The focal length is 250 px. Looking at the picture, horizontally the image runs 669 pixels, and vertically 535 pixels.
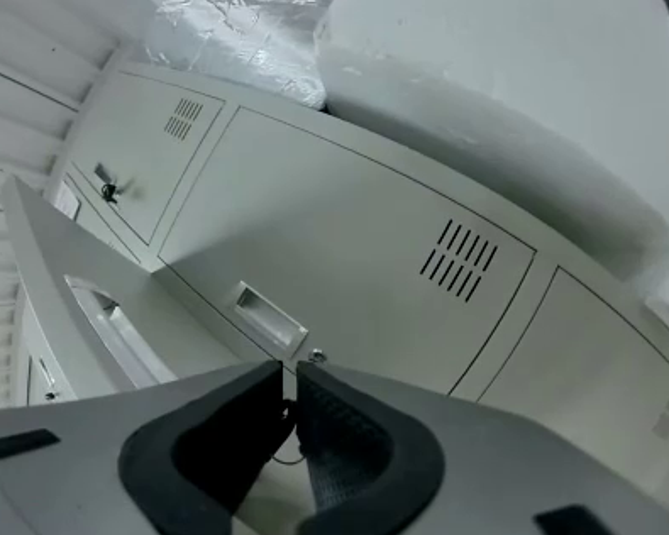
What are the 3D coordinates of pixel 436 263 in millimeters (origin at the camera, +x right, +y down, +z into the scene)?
(106, -3, 265)

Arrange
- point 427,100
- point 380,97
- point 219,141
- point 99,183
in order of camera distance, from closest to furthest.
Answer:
point 427,100 → point 380,97 → point 219,141 → point 99,183

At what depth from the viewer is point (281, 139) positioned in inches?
11.62

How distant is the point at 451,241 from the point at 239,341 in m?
0.27

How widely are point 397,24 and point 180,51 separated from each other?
477 mm

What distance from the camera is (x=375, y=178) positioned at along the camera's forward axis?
27.5 cm

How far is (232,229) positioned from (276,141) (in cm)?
12.8

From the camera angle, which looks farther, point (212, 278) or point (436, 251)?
point (212, 278)

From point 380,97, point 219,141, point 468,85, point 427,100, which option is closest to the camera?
point 468,85

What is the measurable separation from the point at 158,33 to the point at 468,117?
2.420 ft

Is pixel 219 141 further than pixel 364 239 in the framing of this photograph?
Yes

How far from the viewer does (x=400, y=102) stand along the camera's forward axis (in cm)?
26.9

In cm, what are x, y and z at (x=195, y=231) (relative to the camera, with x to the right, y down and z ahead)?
(-19.1, -4.8, 31.8)

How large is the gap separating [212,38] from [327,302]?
54.7 cm

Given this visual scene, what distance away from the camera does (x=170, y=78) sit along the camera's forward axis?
337mm

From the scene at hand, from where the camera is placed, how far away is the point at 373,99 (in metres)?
0.28

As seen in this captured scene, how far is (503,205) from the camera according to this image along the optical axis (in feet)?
0.82

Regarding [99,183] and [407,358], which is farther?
[99,183]

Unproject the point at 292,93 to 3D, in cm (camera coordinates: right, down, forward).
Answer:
(-5.7, -26.0, 32.8)

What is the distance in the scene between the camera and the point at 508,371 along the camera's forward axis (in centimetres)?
25.0

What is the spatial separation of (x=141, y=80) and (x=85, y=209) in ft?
1.00

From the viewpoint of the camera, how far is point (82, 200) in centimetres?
38.0

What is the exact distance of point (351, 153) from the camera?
0.28m
